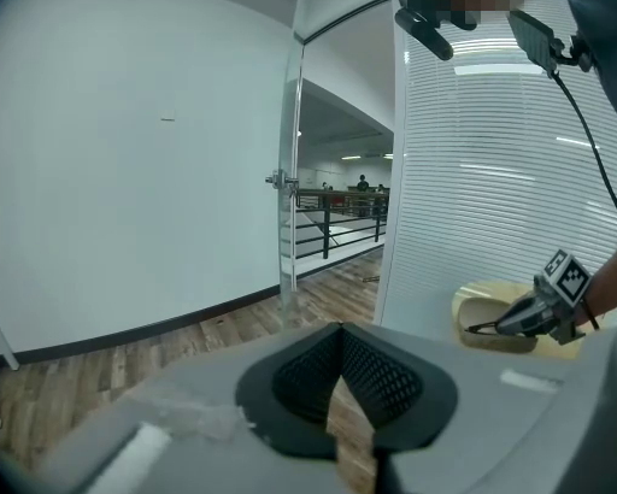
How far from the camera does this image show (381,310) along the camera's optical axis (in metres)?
1.02

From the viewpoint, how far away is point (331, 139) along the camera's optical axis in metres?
3.10

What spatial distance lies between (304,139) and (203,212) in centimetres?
233.7

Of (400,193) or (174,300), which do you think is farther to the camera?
(174,300)

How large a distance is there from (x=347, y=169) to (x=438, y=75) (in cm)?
298.6

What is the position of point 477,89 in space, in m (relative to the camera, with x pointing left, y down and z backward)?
(-0.680, -0.641, -0.386)

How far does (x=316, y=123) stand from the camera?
2754 mm

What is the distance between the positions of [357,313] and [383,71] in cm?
354.6

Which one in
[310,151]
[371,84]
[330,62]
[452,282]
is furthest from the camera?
[310,151]

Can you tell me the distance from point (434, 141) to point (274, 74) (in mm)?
1367

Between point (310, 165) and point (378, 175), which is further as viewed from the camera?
point (378, 175)

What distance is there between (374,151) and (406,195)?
3.31 meters

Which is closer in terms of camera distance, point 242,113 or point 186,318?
point 242,113

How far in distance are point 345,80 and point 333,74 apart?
0.23m

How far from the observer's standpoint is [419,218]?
743mm

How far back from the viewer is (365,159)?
11.320 feet

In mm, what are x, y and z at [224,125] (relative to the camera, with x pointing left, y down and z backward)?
(603, -813, -1059)

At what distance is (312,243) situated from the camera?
2393 mm

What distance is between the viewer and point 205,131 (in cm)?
99.8

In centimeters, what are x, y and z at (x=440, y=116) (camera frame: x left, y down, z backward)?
(-56.4, -56.8, -54.5)

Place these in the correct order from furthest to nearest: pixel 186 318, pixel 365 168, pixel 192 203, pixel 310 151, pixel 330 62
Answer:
1. pixel 365 168
2. pixel 310 151
3. pixel 330 62
4. pixel 186 318
5. pixel 192 203

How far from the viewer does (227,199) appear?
124.4cm

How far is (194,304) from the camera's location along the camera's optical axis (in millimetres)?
1273
